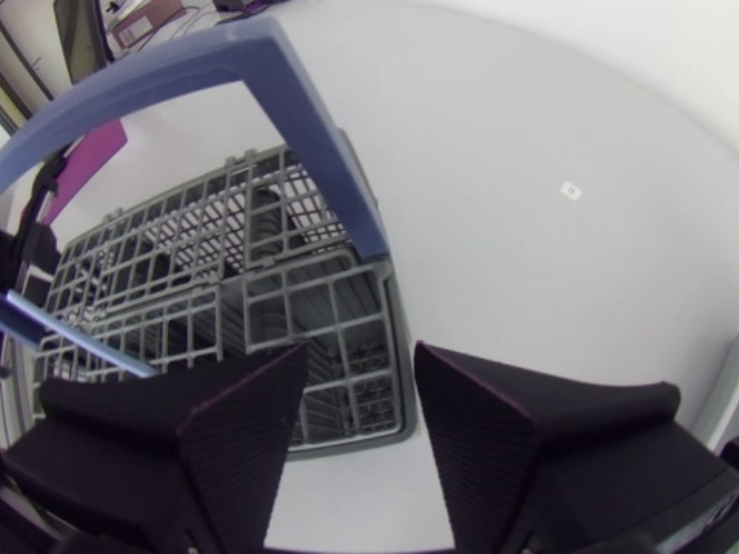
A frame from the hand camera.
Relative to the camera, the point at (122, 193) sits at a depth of 39.5 centimeters.
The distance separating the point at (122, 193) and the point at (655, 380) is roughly 62.1 centimeters.
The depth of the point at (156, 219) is 19.4 centimeters.
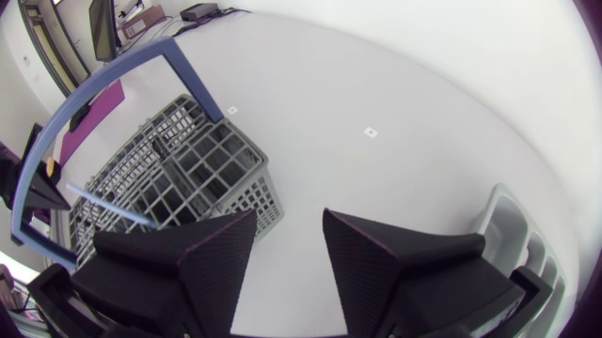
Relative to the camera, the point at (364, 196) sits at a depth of 25.0 centimeters.
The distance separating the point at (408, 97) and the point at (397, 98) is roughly 2.5 centimeters.
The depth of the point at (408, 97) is 33.8 centimeters.
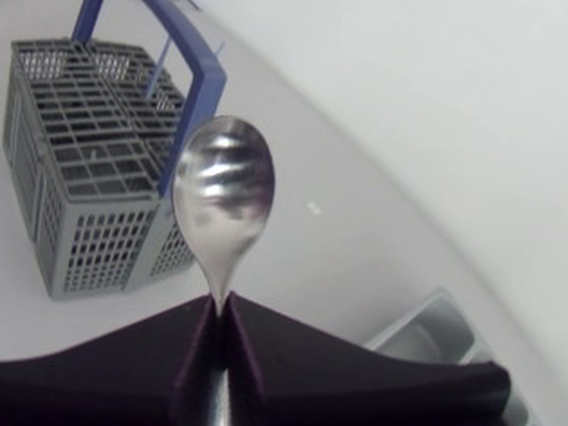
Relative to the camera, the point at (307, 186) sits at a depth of 60.2 centimeters.
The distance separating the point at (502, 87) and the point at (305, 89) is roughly 42.2 centimeters.
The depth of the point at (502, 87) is 61.5 centimeters.
